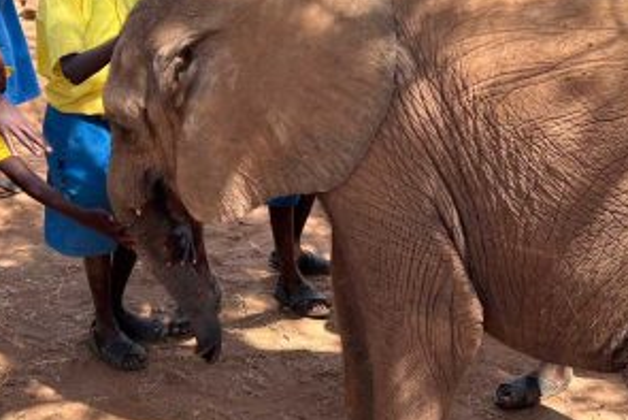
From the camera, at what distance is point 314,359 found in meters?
4.22

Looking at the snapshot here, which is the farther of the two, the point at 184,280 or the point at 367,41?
the point at 184,280

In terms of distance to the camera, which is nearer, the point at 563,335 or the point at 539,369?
the point at 563,335

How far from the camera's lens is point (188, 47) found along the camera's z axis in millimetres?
2610

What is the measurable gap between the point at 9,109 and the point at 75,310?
175 centimetres

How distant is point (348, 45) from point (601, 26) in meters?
0.63

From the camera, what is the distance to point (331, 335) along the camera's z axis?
4454 millimetres

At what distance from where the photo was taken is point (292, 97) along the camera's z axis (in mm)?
2465

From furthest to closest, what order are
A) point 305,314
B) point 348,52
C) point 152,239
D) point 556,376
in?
point 305,314 → point 556,376 → point 152,239 → point 348,52

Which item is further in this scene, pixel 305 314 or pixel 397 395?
pixel 305 314

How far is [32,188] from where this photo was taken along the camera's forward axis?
3480 millimetres

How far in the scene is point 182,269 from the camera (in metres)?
3.23

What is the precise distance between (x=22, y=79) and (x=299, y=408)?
3.07 meters

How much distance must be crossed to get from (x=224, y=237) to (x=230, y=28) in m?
3.05

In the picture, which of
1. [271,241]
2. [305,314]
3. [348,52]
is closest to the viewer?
[348,52]

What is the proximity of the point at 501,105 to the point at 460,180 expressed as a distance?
233 mm

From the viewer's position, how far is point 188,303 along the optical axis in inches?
129

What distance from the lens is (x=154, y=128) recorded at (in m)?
2.82

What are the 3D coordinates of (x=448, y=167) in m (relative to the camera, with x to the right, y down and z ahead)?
(0.35, -0.11, 2.51)

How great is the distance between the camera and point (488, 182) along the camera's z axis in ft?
8.19

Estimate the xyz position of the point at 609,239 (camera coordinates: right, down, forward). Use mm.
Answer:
(742, 74, 2409)

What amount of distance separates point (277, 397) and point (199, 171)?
1.55 m

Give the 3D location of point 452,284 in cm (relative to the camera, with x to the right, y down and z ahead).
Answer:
(37, 20, 256)
